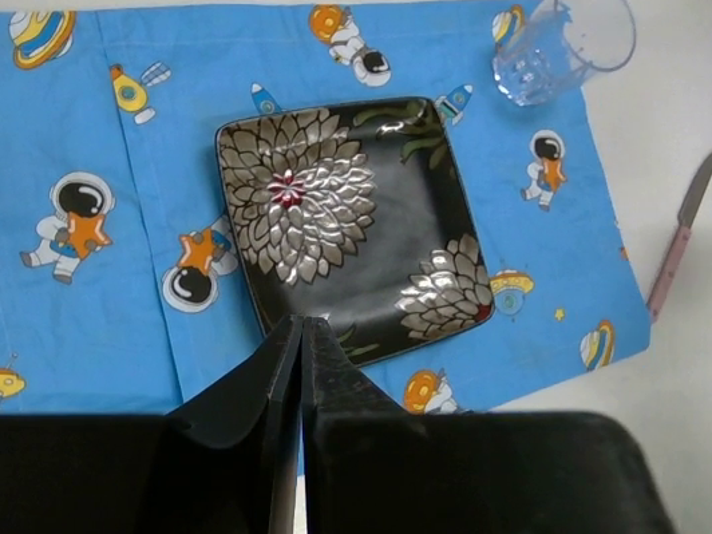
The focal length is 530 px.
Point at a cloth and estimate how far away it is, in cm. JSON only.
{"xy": [97, 295], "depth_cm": 34.9}
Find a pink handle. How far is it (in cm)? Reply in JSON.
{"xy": [683, 234], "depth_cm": 53.6}
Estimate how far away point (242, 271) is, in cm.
36.3
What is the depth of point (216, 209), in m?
0.381
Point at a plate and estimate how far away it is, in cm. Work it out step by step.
Pixel: (355, 233)
Endpoints: (318, 109), (390, 355)
Size in the image = √((390 − 318)² + (355 − 109)²) = 256 px
Actual size ≈ 19.3 cm
Distance = focal length × actual size / size in the image = 530 × 19.3 / 256 = 40.0 cm
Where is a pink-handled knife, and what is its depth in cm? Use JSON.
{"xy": [700, 181], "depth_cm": 55.8}
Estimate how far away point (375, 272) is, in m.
0.408
